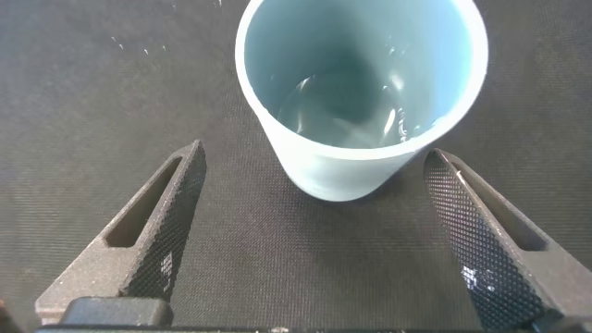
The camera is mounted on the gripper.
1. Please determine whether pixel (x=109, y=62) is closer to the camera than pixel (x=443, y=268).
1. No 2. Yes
1. No
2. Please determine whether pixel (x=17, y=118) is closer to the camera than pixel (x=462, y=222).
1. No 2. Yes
1. No
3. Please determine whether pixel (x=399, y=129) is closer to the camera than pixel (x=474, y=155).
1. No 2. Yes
2. Yes
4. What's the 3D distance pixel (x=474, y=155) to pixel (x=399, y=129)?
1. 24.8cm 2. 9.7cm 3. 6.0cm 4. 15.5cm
3. 6.0cm
